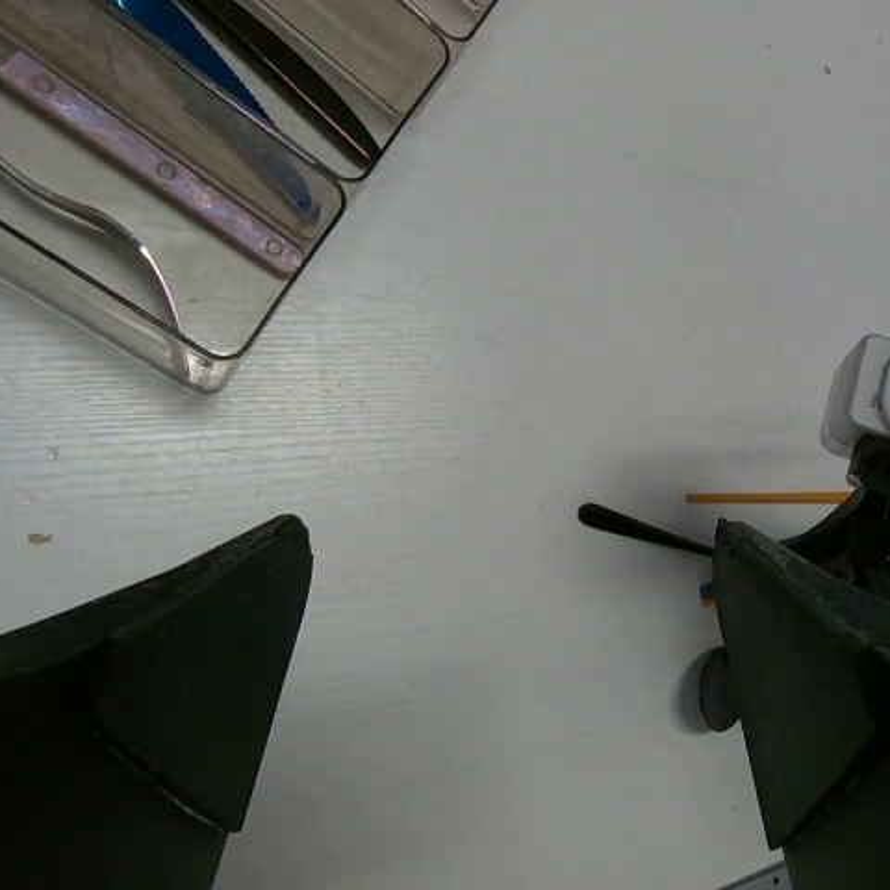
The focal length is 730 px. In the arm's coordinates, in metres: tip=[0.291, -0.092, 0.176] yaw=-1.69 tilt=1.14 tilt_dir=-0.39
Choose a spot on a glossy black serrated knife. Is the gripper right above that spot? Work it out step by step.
Glossy black serrated knife: pixel (266, 50)
Spot straight below the gripper: (314, 558)
Gap right in the picture ≈ -0.036 m
Gap up in the picture ≈ 0.209 m
Picture right, in the arm's axes = (cos(yaw), sin(yaw)) = (cos(-1.69), sin(-1.69)) = (-0.119, -0.993)
Picture up, in the arm's axes = (-sin(yaw), cos(yaw)) = (0.993, -0.119)
Move = gap right × picture right + gap up × picture up = -0.036 × (-0.119, -0.993) + 0.209 × (0.993, -0.119) = (0.212, 0.011) m
New position = tip + move = (0.291, -0.092) + (0.212, 0.011) = (0.503, -0.081) m
Length of the move = √(0.212² + 0.011²) = 0.212 m
Lined up (within 0.02 m)? 0.212 ≥ 0.02, so no
